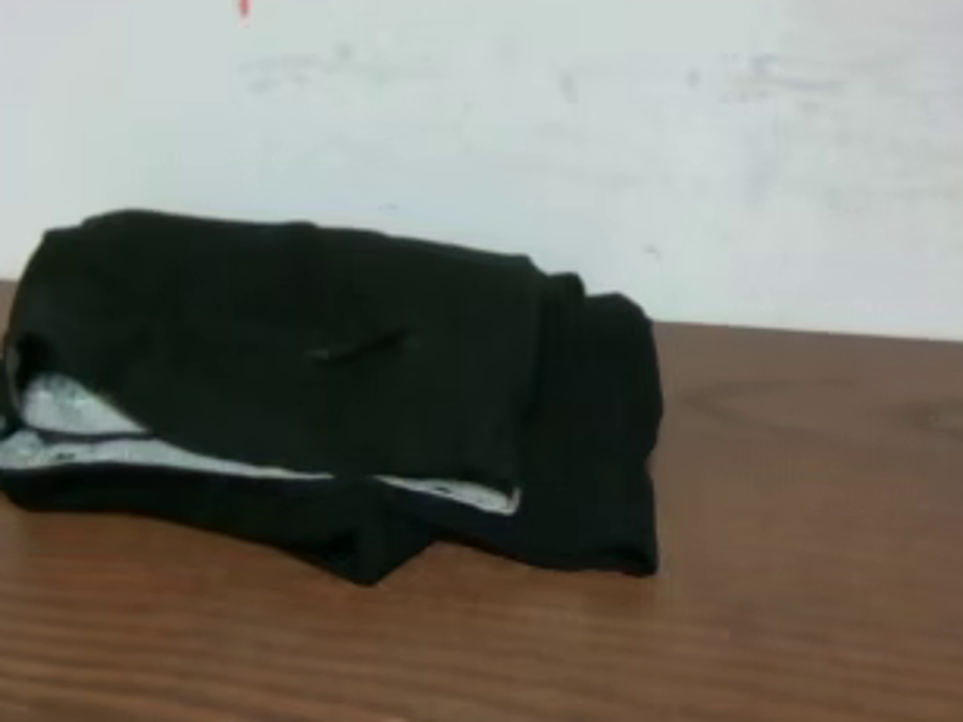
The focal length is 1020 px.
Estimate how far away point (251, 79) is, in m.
0.559
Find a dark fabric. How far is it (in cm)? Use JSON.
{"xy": [317, 351], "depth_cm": 47.9}
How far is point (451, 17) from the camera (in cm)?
53.6
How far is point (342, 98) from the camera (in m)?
0.561
